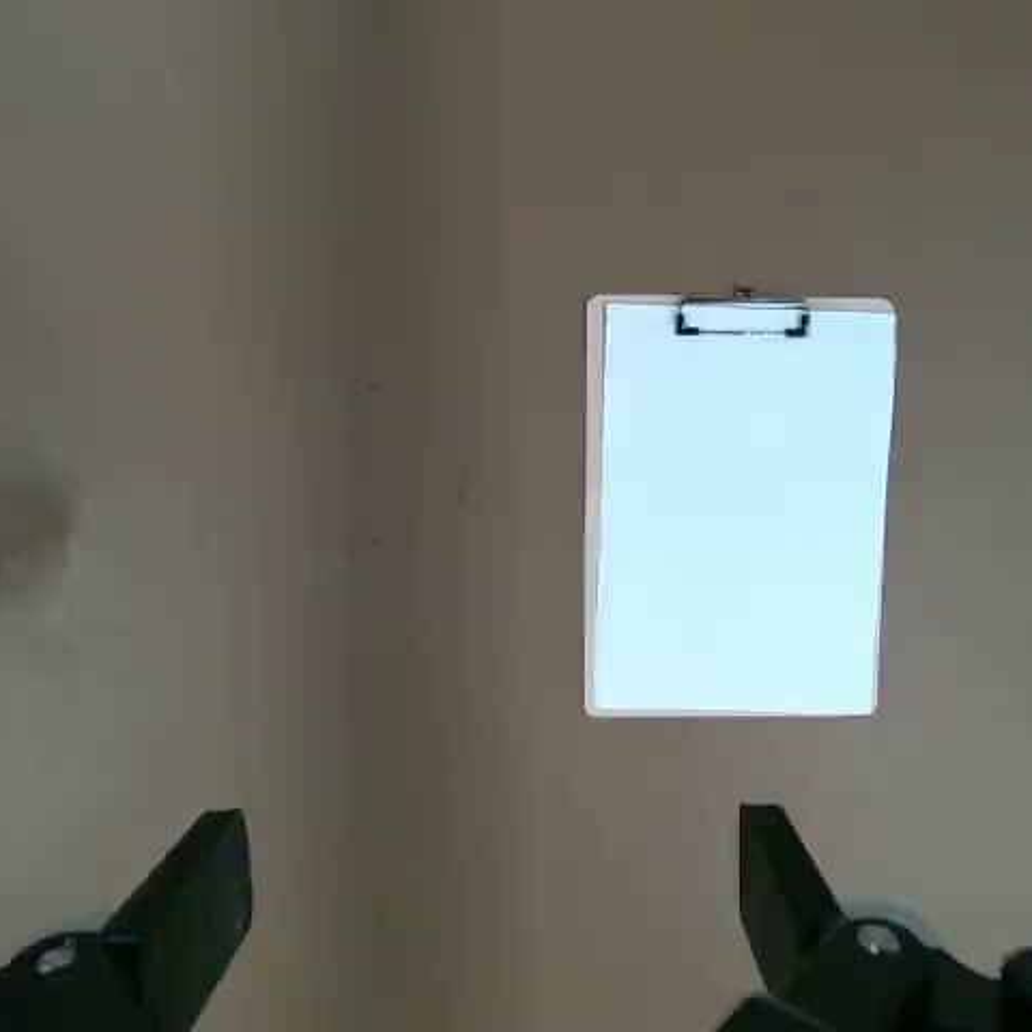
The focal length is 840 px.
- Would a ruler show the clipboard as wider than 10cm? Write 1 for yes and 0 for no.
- 1
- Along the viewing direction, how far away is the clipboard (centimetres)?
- 61.1cm
